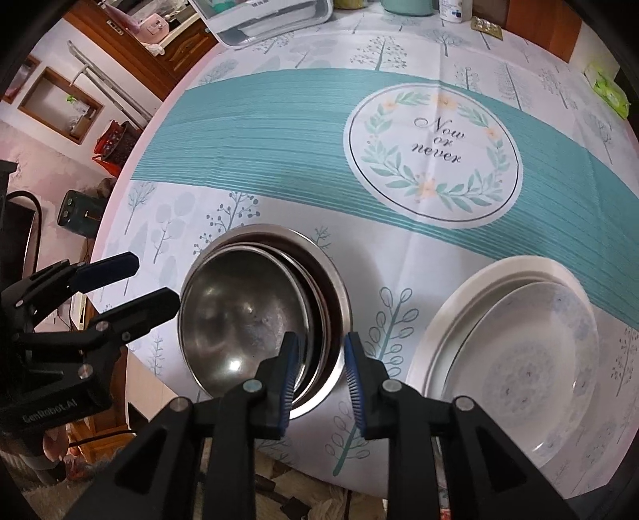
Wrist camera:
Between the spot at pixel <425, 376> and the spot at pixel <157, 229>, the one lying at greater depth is the spot at pixel <157, 229>.
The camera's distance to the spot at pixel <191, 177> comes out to 0.283m.
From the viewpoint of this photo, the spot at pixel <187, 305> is 0.167m away.
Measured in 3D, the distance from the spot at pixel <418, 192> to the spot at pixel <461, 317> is 0.118m.
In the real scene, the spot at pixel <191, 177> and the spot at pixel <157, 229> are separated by 0.087m, point to point.
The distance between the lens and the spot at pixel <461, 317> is 0.165m.
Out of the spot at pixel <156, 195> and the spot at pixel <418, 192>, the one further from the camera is the spot at pixel <156, 195>.
